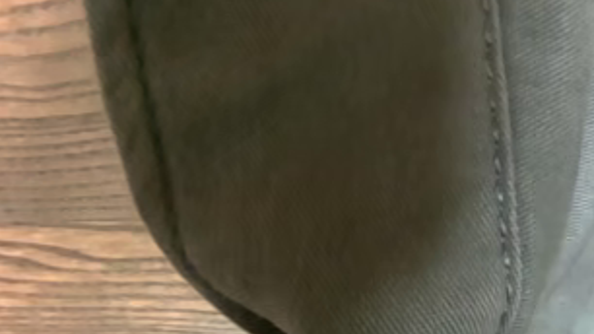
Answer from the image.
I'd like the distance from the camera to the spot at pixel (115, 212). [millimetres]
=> 238
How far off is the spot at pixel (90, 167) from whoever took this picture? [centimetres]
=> 23.3
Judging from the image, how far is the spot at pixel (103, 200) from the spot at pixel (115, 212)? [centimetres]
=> 0.6
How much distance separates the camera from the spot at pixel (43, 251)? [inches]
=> 9.7
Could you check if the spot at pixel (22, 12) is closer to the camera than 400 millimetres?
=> yep
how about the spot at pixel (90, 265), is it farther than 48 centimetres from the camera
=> nope
